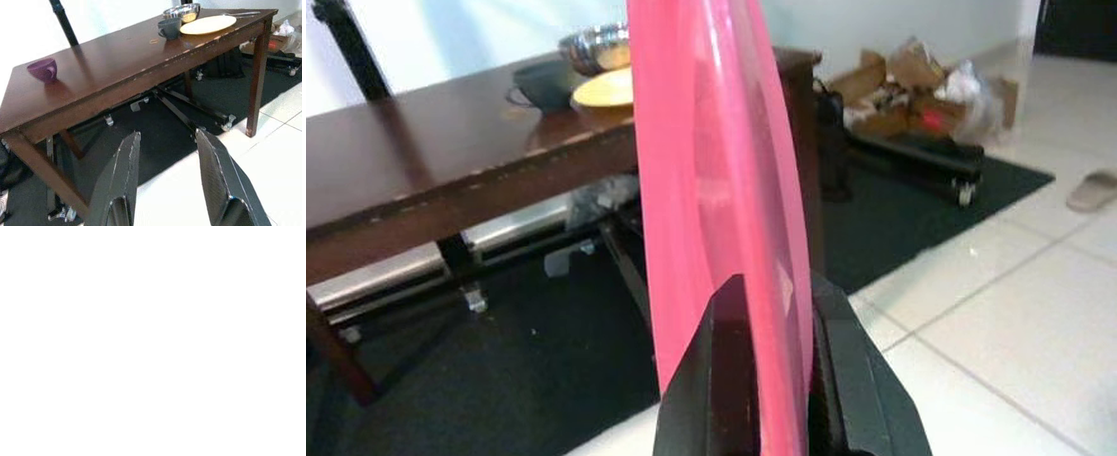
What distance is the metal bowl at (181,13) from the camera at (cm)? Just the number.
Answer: 78.9
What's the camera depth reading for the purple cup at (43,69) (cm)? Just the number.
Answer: 59.7
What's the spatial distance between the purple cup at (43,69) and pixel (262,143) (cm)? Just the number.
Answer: 104.8
